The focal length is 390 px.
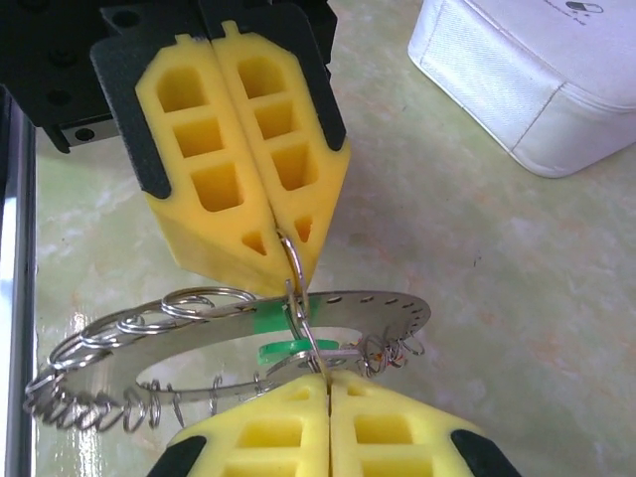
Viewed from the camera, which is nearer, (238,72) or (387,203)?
(238,72)

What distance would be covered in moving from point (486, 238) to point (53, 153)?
0.389m

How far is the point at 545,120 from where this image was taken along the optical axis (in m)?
0.356

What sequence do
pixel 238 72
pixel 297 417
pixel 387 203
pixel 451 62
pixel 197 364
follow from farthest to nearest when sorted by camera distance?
pixel 451 62, pixel 387 203, pixel 197 364, pixel 238 72, pixel 297 417

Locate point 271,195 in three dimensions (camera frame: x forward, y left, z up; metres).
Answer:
(0.091, 0.011, 0.010)

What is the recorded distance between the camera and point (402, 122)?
1.351ft

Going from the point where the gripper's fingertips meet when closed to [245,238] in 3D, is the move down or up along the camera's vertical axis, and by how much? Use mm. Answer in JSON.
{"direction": "up", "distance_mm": 37}

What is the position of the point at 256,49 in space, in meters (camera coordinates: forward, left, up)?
(0.094, 0.016, 0.046)

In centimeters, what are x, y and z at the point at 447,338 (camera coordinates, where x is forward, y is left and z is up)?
(29.1, -9.6, -7.5)

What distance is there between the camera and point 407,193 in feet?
1.184

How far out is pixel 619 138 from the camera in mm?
381

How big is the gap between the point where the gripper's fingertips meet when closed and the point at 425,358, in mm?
208

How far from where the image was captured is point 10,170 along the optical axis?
0.321 m

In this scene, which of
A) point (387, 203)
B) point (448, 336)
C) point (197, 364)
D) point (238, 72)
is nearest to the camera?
point (238, 72)

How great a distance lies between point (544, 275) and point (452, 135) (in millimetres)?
171

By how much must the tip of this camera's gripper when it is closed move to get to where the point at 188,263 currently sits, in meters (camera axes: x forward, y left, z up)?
(0.006, 0.035, 0.030)

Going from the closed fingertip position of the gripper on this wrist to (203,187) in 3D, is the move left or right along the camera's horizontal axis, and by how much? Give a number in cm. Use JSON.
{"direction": "left", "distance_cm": 2.9}

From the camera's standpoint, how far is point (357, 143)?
0.387 m

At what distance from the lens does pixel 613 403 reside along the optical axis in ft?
0.916

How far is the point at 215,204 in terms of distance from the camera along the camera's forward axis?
95mm

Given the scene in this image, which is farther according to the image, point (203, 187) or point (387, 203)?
point (387, 203)

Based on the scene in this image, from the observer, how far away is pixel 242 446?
6.4cm

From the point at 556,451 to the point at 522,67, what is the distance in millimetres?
318

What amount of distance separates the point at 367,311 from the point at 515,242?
0.919 feet

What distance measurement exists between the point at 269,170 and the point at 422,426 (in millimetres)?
62

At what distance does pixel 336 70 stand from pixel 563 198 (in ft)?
0.918
